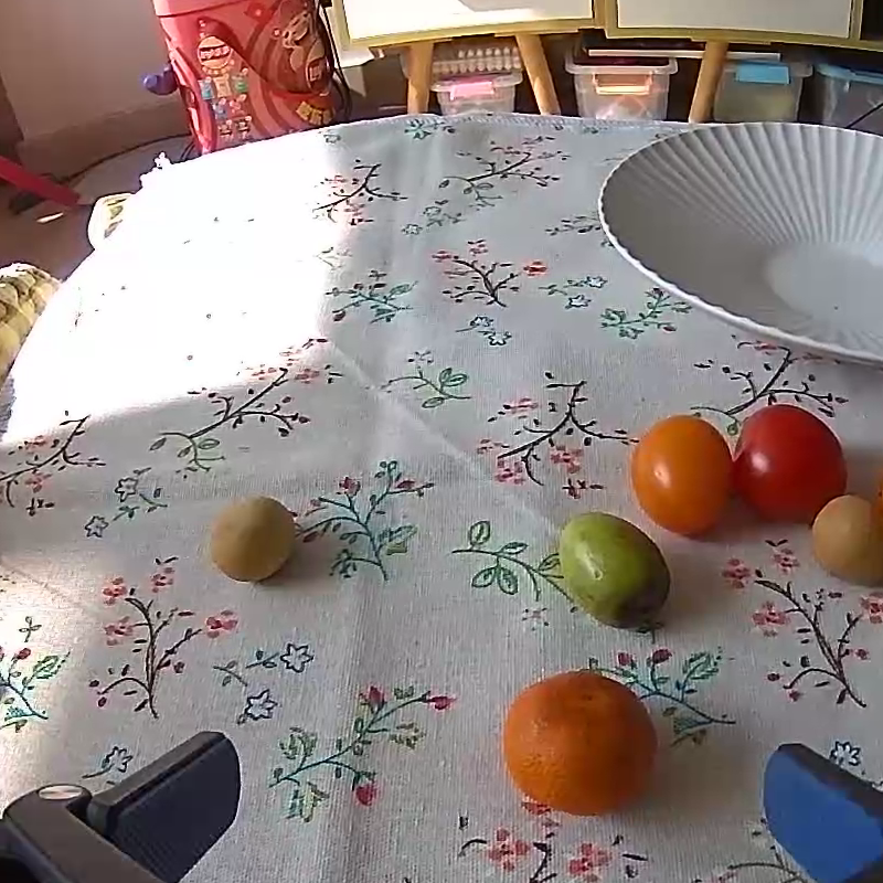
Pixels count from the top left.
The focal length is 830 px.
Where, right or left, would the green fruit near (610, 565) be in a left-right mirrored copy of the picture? left
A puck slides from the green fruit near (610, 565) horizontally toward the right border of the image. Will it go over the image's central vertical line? no
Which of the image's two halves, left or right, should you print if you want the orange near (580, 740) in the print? right
